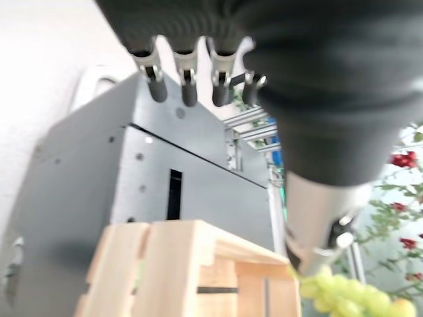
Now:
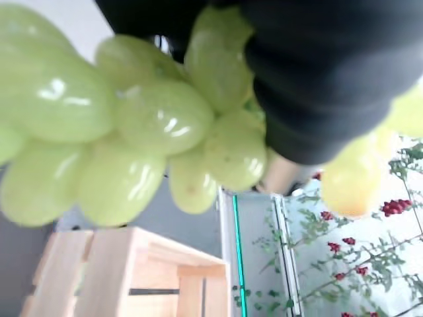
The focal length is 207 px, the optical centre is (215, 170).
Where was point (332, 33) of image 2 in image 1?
on the gripper
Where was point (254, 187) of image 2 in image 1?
on the gripper
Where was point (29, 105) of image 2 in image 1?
out of view
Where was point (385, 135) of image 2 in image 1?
out of view
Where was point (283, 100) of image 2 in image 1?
on the gripper
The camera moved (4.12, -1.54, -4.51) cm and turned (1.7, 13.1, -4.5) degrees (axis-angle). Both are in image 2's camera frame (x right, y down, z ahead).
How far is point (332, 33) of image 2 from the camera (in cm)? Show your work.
In image 1: it moves with the camera, so can't triangulate
Estimated depth ≈ 4.3 cm
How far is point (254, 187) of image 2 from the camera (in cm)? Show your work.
In image 1: it moves with the camera, so can't triangulate
Estimated depth ≈ 9.1 cm
